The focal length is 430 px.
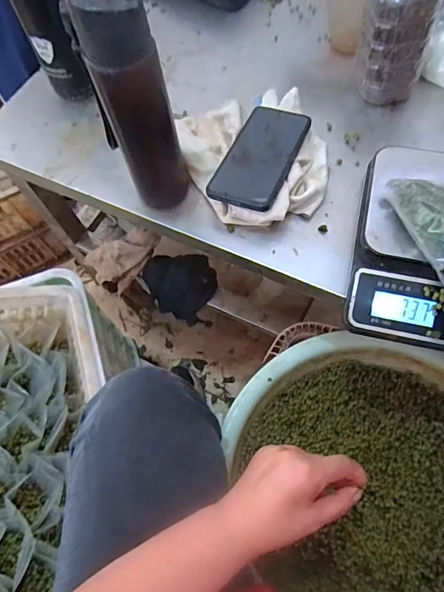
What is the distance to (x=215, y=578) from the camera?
315 millimetres

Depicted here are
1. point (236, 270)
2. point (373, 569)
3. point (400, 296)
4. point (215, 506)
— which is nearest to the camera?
point (215, 506)

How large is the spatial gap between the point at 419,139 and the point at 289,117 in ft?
0.56

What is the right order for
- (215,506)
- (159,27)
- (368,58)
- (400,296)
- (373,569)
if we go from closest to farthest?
(215,506), (400,296), (373,569), (368,58), (159,27)

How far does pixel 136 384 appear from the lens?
1.322 ft

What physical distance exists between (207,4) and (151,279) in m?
0.45

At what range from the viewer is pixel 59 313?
2.233 feet

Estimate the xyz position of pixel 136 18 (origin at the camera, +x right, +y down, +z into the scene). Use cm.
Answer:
(-6.9, -22.7, 36.9)

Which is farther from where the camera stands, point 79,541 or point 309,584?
point 309,584

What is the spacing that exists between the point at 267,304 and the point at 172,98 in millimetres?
470

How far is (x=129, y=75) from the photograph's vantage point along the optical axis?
404 mm

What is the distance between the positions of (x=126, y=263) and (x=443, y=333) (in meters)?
0.52

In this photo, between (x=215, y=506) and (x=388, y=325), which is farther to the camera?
(x=388, y=325)

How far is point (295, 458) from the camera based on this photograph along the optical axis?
35.7 cm

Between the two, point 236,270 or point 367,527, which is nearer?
point 367,527

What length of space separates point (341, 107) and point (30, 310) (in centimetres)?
53.1

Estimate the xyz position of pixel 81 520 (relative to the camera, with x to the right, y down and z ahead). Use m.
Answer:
(-0.118, 0.191, 0.367)

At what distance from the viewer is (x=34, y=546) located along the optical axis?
0.50m

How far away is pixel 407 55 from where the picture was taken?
0.51 metres

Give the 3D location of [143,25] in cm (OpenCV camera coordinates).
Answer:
(-6.5, -22.6, 37.7)

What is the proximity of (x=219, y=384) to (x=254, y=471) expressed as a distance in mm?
514

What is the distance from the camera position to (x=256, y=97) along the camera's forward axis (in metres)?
0.59

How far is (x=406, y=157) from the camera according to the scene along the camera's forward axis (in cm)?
46.2
